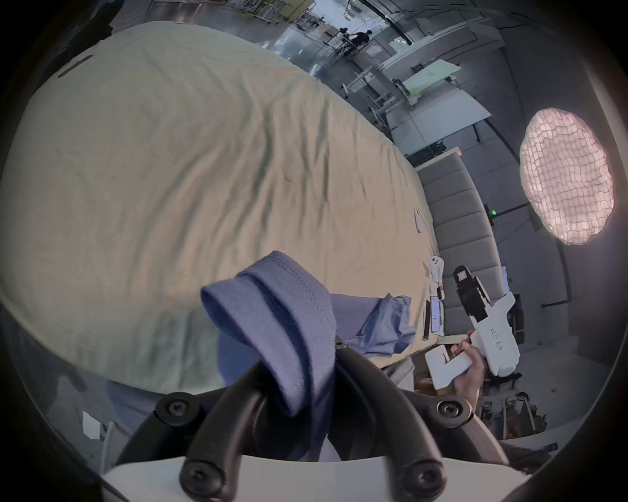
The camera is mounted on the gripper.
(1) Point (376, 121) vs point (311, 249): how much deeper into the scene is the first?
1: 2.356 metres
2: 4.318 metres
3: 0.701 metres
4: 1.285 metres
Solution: 1
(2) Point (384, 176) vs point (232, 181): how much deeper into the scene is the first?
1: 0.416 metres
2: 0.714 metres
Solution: 1
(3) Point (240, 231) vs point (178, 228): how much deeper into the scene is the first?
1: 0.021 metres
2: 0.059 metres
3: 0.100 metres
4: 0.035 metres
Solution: 2
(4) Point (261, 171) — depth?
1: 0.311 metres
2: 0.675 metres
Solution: 1
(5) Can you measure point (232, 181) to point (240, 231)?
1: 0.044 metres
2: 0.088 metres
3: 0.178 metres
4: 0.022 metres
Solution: 2
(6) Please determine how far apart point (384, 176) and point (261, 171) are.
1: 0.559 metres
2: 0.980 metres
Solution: 1
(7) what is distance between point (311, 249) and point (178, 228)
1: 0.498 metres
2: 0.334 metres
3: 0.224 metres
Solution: 3
